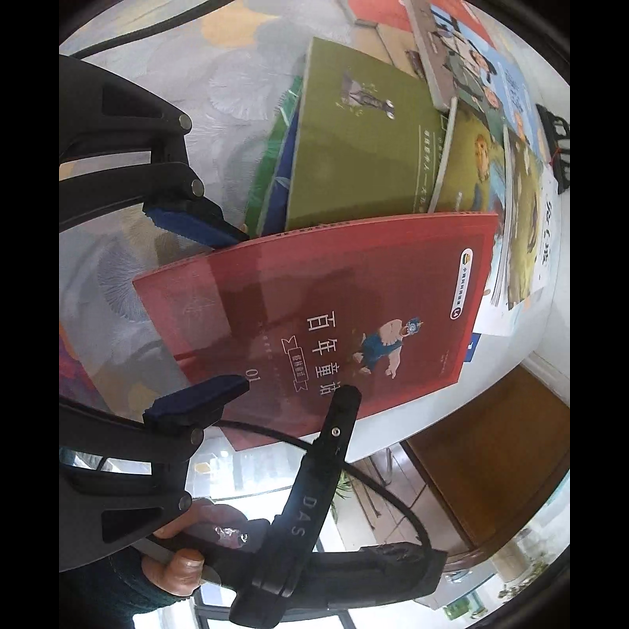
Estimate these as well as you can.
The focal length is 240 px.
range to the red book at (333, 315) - 13.8cm.
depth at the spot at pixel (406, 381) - 18.4cm.
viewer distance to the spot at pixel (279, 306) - 12.8cm.
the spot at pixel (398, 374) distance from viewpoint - 17.6cm.
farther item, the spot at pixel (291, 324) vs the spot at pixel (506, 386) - The spot at pixel (506, 386).
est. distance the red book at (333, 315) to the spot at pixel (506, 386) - 48.7cm.
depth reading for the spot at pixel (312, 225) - 11.7cm.
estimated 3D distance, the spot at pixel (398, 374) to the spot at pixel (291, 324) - 10.0cm.
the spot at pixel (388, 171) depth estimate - 11.1cm.
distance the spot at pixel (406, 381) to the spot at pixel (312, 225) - 14.7cm.
